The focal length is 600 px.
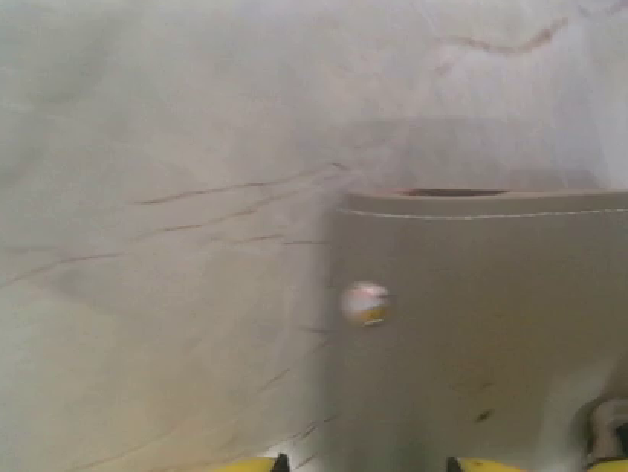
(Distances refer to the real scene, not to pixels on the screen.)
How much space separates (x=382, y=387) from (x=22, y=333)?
51mm

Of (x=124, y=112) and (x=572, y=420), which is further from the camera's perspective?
(x=572, y=420)

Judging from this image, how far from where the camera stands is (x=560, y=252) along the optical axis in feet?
0.317

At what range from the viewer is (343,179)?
3.79 inches

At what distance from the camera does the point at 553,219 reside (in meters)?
0.094

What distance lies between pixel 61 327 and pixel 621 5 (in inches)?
4.50

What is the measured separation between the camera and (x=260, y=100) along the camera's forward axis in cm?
8.8

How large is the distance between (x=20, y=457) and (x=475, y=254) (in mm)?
71

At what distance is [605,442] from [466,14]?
3.21 inches

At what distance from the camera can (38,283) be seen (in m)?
0.081

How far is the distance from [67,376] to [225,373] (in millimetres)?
22

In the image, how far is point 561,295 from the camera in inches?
3.90

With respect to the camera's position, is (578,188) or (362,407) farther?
(578,188)

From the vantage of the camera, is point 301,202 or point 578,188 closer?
point 301,202

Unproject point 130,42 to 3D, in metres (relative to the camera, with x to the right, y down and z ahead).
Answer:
(-0.023, -0.025, 0.080)

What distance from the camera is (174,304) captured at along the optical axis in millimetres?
89

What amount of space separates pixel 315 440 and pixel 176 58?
6.6 cm

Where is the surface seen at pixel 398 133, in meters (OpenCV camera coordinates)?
(0.014, -0.017, 0.099)

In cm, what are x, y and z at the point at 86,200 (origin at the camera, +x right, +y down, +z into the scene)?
(-3.0, -0.5, 8.1)

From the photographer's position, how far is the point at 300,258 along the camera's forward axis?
0.315ft

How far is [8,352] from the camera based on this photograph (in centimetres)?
8.1
